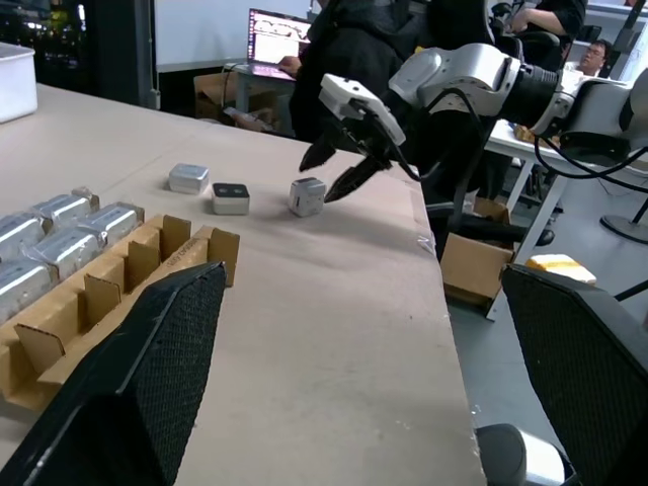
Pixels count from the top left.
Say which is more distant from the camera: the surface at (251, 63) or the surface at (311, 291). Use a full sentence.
In this photo, of the surface at (251, 63) and the surface at (311, 291), the more distant one is the surface at (251, 63).

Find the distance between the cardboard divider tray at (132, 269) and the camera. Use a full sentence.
The picture puts the cardboard divider tray at (132, 269) at a depth of 30 centimetres.

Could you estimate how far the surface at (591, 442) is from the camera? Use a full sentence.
The camera sees the surface at (591, 442) at a depth of 7 centimetres.

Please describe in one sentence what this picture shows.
The picture shows a robotic arm reaching over a table that holds several small silver or white objects and a cardboard tray with dividers, while people sit in the background and black gripper fingers appear in the foreground.

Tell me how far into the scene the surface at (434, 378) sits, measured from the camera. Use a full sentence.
The scene depth at the surface at (434, 378) is 28 centimetres.

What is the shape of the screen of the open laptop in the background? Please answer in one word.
Rectangular

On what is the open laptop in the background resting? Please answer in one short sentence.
The laptop is resting on a desk.

